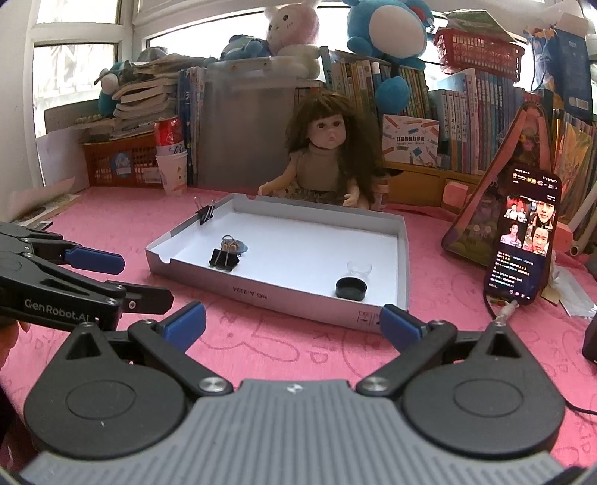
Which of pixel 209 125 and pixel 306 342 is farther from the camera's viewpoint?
pixel 209 125

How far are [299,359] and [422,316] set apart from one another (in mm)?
141

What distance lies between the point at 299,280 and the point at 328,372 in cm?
13.1

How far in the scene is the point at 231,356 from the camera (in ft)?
0.729

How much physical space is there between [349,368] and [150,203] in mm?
540

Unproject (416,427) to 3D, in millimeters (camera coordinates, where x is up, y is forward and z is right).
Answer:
(-37, 41, 23)

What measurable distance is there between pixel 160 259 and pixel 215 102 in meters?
0.441

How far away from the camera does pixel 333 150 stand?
47.5 cm

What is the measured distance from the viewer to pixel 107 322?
0.358 ft

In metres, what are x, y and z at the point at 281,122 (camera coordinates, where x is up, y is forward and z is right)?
(0.247, 0.561, -0.028)

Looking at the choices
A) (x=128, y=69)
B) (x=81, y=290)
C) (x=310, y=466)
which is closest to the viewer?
(x=310, y=466)

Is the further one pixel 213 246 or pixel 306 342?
pixel 213 246

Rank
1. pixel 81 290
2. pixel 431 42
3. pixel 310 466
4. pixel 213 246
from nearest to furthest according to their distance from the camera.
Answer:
pixel 310 466 < pixel 81 290 < pixel 213 246 < pixel 431 42

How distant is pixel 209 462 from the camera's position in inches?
1.31

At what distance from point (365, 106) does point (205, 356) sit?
0.539 m

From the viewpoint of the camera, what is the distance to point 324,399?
0.051 m

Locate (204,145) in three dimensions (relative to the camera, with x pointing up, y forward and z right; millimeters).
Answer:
(219, 614, -215)

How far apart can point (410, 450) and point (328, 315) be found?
22.2 cm

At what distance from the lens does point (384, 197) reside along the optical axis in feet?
1.686

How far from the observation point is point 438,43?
18.32 inches

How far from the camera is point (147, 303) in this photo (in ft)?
0.531

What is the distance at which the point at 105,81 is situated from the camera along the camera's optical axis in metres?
0.575

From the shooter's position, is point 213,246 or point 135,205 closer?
point 213,246
